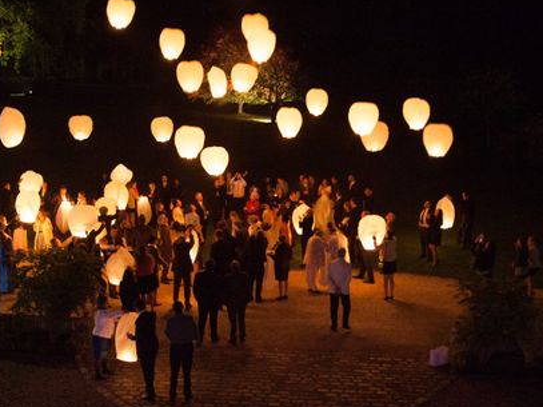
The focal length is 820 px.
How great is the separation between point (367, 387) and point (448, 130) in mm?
8956

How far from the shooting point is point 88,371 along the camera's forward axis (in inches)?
440

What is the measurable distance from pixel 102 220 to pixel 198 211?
8.31 feet

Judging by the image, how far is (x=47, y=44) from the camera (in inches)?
1300

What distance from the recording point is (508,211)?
26.3 m

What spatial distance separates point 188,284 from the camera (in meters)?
13.9

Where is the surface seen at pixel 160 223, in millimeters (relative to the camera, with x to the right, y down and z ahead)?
(-2041, 367, 15186)

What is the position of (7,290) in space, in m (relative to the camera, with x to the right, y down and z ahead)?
(-4.74, 1.55, 14.79)

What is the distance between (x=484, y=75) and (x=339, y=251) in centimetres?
2443

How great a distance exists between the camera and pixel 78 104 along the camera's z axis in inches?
1460

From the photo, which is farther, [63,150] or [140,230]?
[63,150]

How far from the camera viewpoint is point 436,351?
1148 cm

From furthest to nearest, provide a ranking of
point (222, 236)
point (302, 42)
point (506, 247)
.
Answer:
point (302, 42) → point (506, 247) → point (222, 236)

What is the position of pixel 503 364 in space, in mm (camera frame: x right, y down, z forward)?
(3126, 2172, 11182)

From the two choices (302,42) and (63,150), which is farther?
(302,42)

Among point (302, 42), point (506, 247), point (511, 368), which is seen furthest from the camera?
point (302, 42)

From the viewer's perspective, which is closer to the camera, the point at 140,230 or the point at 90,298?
the point at 90,298

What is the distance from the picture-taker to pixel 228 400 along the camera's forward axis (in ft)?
33.4

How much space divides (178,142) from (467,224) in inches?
277

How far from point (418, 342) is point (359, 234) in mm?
3124

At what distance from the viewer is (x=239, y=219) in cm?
1634

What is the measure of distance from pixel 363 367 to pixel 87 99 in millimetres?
30246

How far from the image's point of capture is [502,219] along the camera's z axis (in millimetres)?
25066
